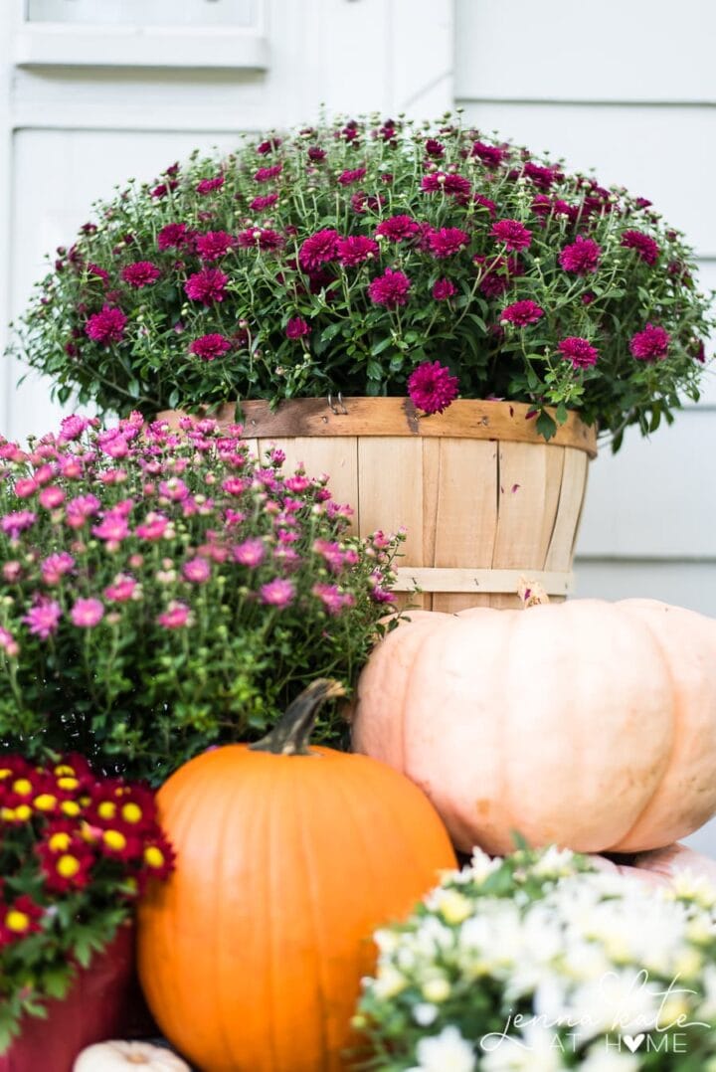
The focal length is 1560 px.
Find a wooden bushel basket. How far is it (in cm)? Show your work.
Position in the image: (444, 488)
Edges: (161, 414), (576, 536)
Size in pixels = √((576 - 161)² + (536 - 414)²) = 433 px
Real size ≈ 43.1 cm
Depth = focal length · real size / size in pixels = 1560 · 43.1 / 433 = 155.3 cm
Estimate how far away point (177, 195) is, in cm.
172.7
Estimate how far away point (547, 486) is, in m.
1.59
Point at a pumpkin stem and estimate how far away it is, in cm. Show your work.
Position in the image: (299, 720)
Edges: (271, 752), (332, 681)
Size in pixels = √((332 - 271)² + (752 - 681)²) = 94 px
Real size ≈ 7.5 cm
Depth = focal length · real size / size in pixels = 1560 · 7.5 / 94 = 124.5 cm
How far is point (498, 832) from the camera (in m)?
1.32
